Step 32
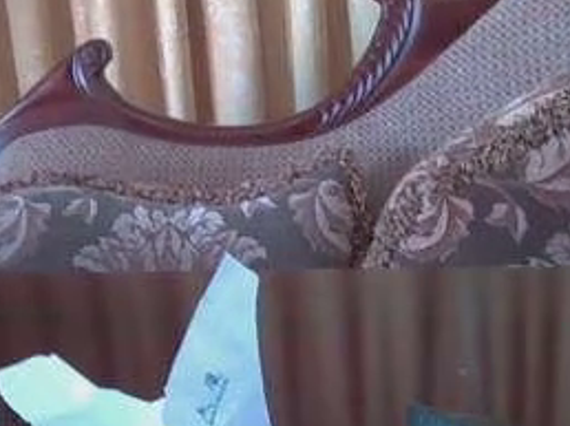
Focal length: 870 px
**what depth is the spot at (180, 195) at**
1.48 m from the camera.

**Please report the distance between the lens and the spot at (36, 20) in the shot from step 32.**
Looks like 2.22 m.

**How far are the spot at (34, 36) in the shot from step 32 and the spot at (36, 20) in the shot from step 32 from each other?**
Best guess: 0.04 m.

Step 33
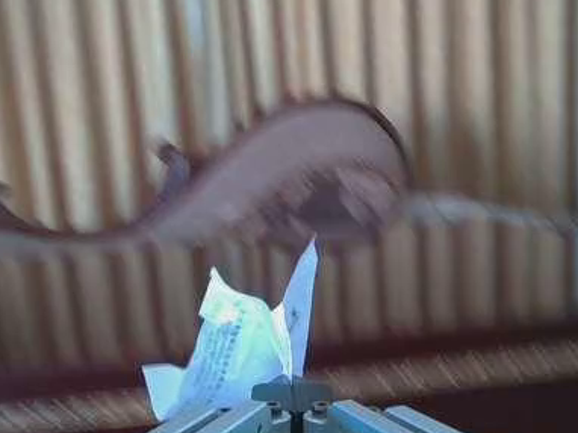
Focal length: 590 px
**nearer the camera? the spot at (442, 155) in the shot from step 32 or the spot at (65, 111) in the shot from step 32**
Pretty sure it's the spot at (442, 155) in the shot from step 32.

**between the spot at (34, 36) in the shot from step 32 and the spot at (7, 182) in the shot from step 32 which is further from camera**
It would be the spot at (34, 36) in the shot from step 32.

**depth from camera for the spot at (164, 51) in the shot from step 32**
2.18 m.

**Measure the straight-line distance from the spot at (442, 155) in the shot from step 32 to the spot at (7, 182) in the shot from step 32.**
Approximately 0.75 m.

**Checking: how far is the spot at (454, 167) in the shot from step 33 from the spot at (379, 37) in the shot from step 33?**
It comes to 0.65 m.

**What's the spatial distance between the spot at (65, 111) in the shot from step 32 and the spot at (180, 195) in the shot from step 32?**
Estimated: 0.36 m.

